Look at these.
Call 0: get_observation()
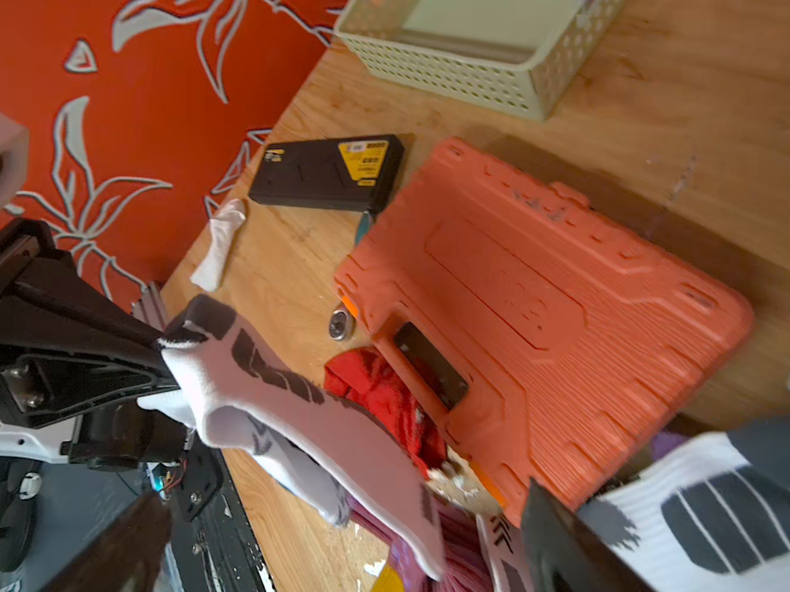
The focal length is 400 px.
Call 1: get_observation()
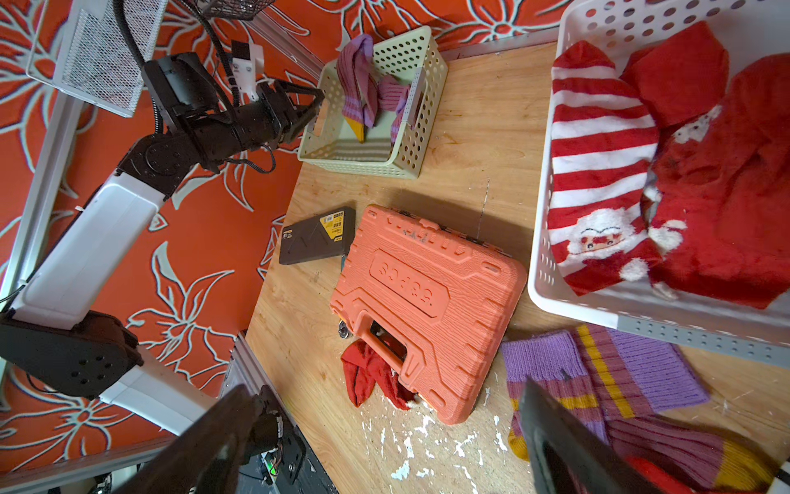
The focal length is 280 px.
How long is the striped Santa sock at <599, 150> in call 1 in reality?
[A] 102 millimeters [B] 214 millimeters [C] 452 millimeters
[B] 214 millimeters
